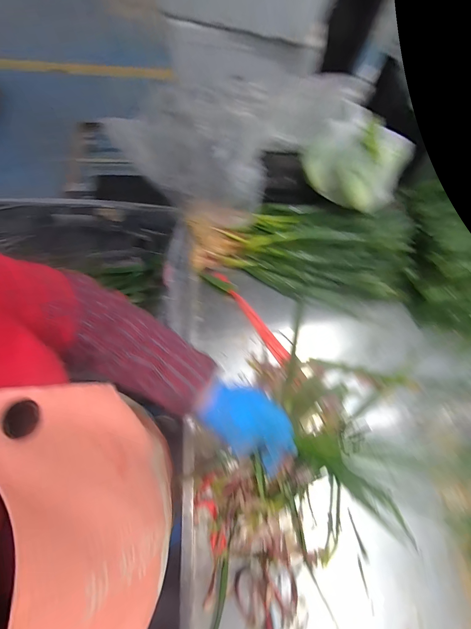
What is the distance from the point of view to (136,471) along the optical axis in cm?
26.2

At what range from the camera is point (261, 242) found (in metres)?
0.637

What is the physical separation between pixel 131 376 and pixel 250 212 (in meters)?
0.468

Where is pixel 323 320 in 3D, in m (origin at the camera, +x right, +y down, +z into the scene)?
(0.203, 0.013, 0.626)

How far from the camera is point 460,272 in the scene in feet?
1.890

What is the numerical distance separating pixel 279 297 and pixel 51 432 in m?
0.521

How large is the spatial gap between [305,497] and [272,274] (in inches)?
17.98

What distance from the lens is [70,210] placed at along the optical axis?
678 millimetres

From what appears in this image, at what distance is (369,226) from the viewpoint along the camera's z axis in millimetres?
655

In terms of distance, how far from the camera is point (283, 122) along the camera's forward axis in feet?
2.169

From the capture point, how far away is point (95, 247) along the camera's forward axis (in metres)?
0.807

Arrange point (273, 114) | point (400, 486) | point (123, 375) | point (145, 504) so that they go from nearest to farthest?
point (145, 504) → point (123, 375) → point (400, 486) → point (273, 114)

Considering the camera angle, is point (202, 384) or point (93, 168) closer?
point (202, 384)

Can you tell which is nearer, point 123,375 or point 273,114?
point 123,375

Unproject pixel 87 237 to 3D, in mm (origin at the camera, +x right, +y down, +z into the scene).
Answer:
(-418, -217, 769)

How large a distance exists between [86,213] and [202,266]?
33.7cm

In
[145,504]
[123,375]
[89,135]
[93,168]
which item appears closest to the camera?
[145,504]

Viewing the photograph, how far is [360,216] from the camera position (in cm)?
65.8

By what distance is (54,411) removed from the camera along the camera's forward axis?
0.189 metres

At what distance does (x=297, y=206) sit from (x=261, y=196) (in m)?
0.098

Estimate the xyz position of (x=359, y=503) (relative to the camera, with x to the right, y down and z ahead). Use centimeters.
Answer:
(23.0, 35.0, 50.5)

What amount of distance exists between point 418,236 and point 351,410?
422 mm

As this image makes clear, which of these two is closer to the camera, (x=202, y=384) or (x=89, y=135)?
(x=202, y=384)
